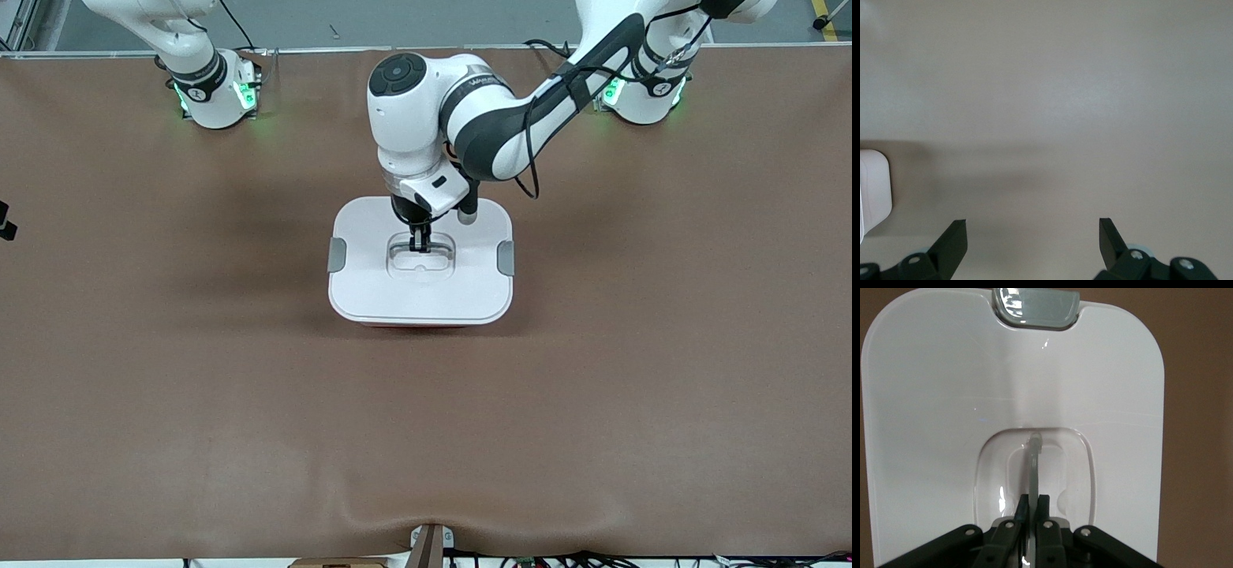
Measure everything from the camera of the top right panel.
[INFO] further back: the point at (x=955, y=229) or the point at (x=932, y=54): the point at (x=932, y=54)
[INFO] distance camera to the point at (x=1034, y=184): 24.0 inches
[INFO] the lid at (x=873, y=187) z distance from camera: 20.6 inches
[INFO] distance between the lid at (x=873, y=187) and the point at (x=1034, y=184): 15.1 inches
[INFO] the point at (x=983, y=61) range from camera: 22.8 inches
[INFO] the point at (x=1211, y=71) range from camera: 22.9 inches
